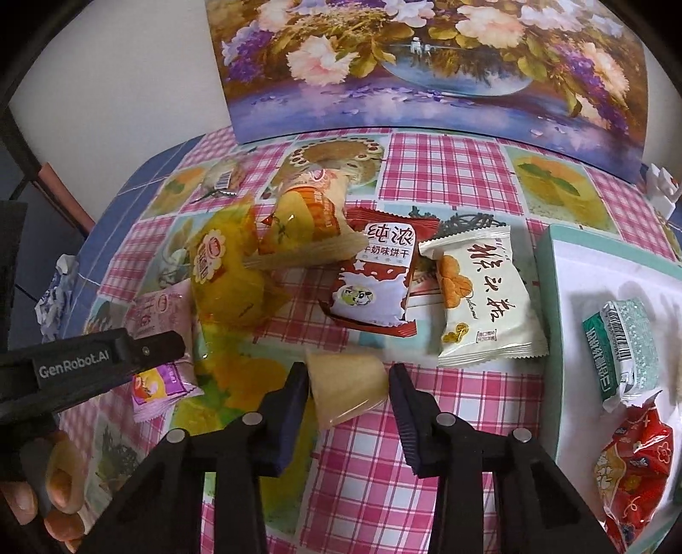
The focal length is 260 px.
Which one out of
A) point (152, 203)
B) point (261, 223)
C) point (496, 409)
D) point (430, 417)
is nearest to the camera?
point (430, 417)

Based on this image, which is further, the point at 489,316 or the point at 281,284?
the point at 281,284

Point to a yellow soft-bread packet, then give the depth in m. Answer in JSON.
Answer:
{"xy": [230, 277], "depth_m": 0.143}

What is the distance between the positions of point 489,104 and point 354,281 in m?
0.265

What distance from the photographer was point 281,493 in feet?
0.382

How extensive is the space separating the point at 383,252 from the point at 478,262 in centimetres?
5.6

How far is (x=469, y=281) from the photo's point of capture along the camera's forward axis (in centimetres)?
13.3

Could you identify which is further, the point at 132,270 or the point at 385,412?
the point at 132,270

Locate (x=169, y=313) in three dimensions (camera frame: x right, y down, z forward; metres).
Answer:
(-0.123, 0.009, 0.153)

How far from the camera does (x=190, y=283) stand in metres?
0.176

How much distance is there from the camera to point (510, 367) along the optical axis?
125mm

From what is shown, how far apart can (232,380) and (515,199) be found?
10.24 inches

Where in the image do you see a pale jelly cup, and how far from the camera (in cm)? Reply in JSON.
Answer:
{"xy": [348, 384], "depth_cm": 11.2}

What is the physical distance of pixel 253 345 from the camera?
164 millimetres

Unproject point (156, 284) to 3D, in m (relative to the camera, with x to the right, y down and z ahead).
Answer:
(-0.195, -0.016, 0.219)

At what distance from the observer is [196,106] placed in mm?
362

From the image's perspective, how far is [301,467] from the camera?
12.3cm

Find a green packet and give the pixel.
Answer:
(627, 350)

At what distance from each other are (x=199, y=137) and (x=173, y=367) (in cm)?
52.4

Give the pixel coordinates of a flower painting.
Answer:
(426,64)

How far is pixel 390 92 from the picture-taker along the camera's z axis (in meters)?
0.225

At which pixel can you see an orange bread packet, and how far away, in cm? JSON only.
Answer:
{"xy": [307, 217], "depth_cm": 13.5}

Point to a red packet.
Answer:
[635,465]
